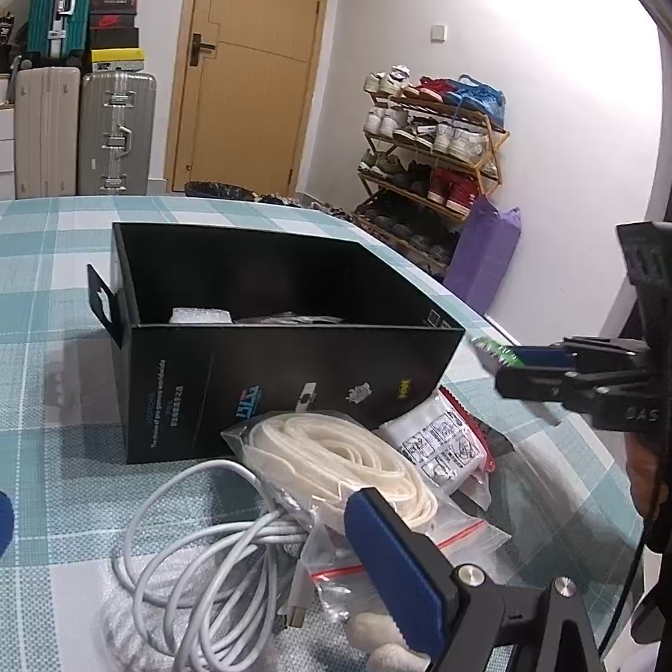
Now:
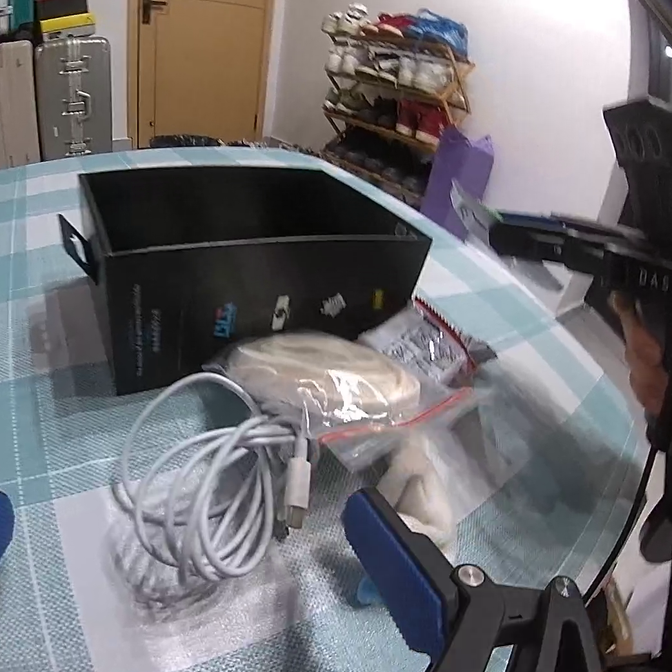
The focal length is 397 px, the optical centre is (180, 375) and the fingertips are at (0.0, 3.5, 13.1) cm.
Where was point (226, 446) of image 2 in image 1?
[240, 544]
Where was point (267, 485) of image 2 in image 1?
[272, 580]
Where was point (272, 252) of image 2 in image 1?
[303, 337]
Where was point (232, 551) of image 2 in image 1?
[228, 645]
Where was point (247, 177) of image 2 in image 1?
[284, 245]
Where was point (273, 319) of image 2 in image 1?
[297, 403]
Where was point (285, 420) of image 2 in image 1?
[297, 517]
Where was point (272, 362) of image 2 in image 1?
[291, 456]
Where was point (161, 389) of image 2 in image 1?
[174, 464]
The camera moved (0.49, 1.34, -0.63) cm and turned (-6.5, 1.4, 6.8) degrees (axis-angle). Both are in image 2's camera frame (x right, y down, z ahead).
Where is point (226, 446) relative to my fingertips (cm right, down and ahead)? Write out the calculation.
Match in image 1: (240, 544)
Lens distortion: too large to triangulate
Depth ≈ 11.7 cm
Right of the camera = (x - centre x) · depth / focal length = (226 - 180) · 11.7 / 397 = 1.4 cm
Down from the camera = (y - centre y) · depth / focal length = (446 - 375) · 11.7 / 397 = 2.1 cm
From the fingertips = (right, down, depth) - fingertips = (1.4, 2.1, 11.7) - (0.0, 3.5, 13.1) = (1.4, -1.4, -1.4) cm
Is that point where the fingertips would close? maybe
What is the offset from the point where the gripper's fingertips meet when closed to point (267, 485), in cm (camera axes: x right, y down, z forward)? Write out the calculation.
Match in image 1: (272, 580)
Lens distortion: too large to triangulate
Depth ≈ 13.4 cm
Right of the camera ≈ 3.1 cm
Down from the camera ≈ 3.9 cm
From the fingertips = (right, down, depth) - fingertips = (3.1, 3.9, 13.4) - (0.0, 3.5, 13.1) = (3.1, 0.4, 0.3) cm
Is that point where the fingertips would close? maybe
